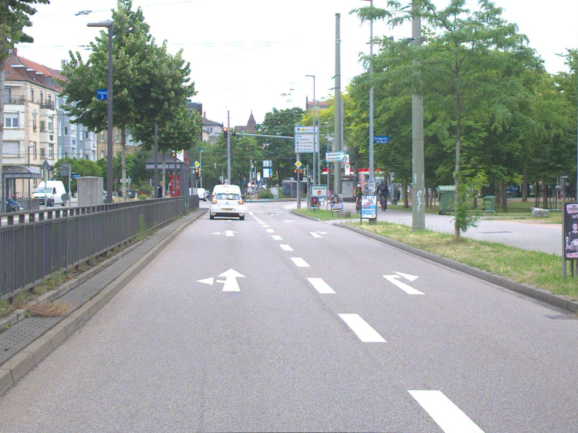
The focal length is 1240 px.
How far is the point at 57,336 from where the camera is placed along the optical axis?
1107 centimetres

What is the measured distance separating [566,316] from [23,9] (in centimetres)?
770

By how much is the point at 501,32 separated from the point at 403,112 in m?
38.9

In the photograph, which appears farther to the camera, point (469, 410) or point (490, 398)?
point (490, 398)

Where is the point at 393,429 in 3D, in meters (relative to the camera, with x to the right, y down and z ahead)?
(0.66, 1.33, 7.80)

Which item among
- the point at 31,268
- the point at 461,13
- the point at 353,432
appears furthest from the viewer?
the point at 461,13

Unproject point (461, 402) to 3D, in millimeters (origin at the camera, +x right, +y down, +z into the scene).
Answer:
(1227, 1312, 8783)

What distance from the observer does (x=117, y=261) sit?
20739mm

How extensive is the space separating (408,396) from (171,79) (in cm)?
2528

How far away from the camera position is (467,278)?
21.2m

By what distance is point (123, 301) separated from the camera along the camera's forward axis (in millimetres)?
15794

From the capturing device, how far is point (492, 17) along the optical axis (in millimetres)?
29965

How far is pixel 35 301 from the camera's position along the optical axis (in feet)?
42.7

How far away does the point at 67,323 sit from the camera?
39.8 ft

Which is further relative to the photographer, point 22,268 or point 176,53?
point 176,53

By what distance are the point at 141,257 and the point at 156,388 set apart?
13715 millimetres

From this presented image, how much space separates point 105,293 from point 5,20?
3832mm

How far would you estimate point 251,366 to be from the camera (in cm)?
1039

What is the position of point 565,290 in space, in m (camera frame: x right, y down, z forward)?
(3.88, 1.03, 17.35)

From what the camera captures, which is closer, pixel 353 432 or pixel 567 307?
pixel 353 432

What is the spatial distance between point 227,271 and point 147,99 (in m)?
12.9

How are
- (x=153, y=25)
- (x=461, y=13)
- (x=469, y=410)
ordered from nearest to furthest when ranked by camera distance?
(x=469, y=410)
(x=461, y=13)
(x=153, y=25)

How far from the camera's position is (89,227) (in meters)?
18.5
